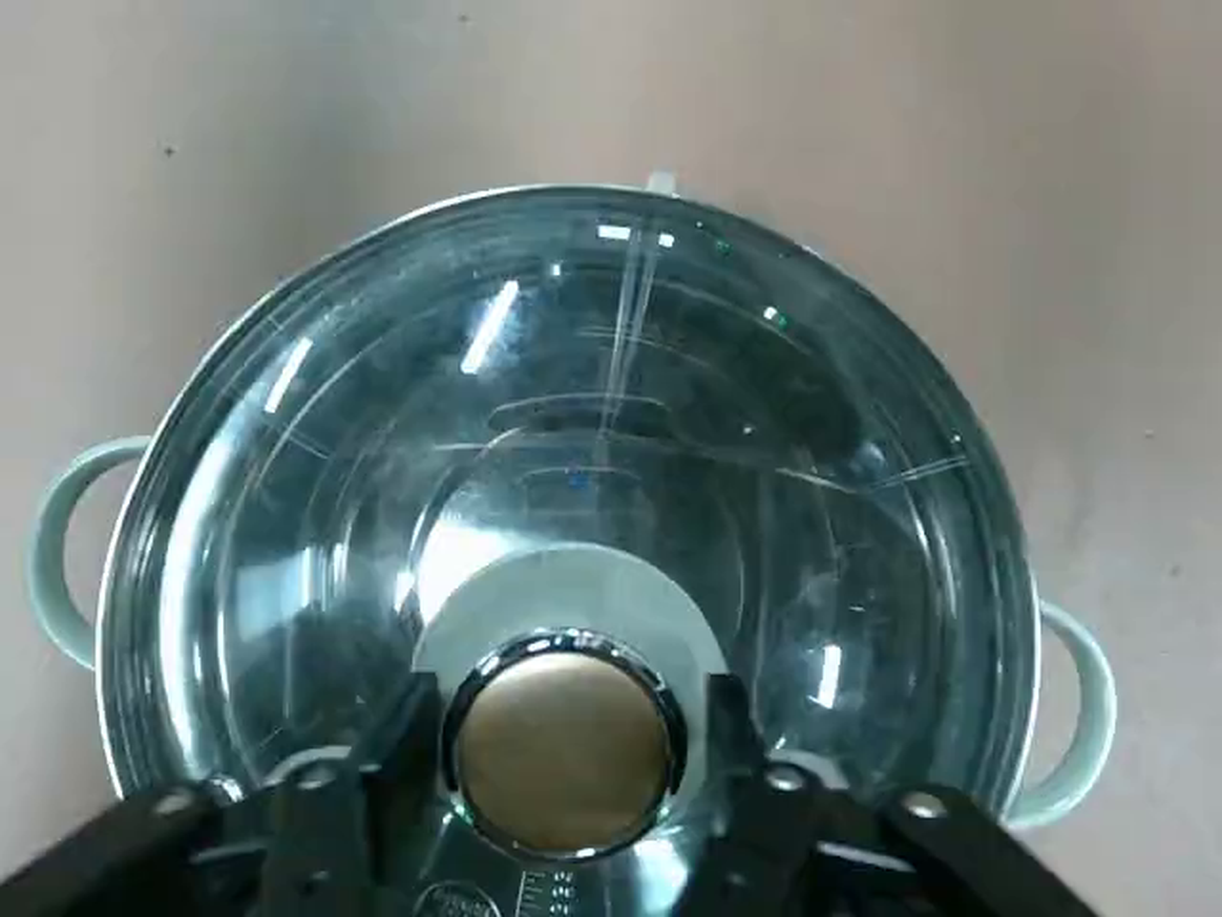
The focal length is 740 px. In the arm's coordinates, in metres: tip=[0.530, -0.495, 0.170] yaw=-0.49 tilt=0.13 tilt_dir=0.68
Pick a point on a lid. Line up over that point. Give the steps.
Lid: at (642, 530)
Spot straight below the gripper: (575, 709)
Error right in the picture ≈ 0.019 m
Error up in the picture ≈ 0.033 m
Picture right, in the arm's axes = (cos(yaw), sin(yaw)) = (cos(-0.49), sin(-0.49)) = (0.882, -0.471)
Picture up, in the arm's axes = (-sin(yaw), cos(yaw)) = (0.471, 0.882)
Move = error right × picture right + error up × picture up = 0.019 × (0.882, -0.471) + 0.033 × (0.471, 0.882) = (0.032, 0.020) m
Target = tip + move = (0.530, -0.495) + (0.032, 0.020) = (0.562, -0.475) m
Distance to move = √(0.032² + 0.020²) = 0.038 m
Lined up before the move (within 0.02 m)? 0.038 ≥ 0.02, so no
